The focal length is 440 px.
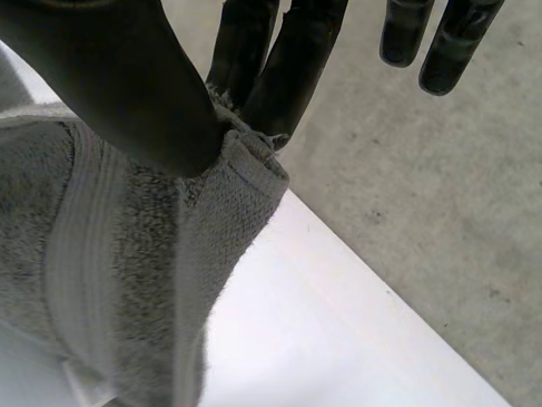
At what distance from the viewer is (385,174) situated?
0.710 meters

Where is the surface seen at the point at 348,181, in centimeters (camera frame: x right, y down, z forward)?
(13.2, -3.8, 74.9)

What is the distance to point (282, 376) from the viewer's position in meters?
0.482

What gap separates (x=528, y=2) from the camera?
57.1 centimetres

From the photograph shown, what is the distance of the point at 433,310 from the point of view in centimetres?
68.3

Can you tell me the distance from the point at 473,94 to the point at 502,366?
1.276ft

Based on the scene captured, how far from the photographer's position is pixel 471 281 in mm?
646

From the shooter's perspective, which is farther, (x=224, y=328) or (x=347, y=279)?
(x=347, y=279)

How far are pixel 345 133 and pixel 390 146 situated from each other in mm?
82

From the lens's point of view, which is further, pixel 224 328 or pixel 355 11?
pixel 355 11

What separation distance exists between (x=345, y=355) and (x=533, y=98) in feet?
1.363

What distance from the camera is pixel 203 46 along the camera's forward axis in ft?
3.037

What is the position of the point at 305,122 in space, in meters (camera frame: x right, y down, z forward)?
(0.062, -0.147, 0.790)

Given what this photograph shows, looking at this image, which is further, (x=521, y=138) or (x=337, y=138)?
(x=337, y=138)

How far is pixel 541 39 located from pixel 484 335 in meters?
0.414

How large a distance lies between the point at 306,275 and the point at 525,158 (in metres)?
0.337

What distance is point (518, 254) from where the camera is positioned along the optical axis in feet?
1.988

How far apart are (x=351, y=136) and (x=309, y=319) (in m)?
0.329

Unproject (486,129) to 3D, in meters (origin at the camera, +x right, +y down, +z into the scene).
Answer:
(0.304, -0.104, 0.615)

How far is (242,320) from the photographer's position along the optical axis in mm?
502

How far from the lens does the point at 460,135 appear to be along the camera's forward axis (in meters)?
0.637
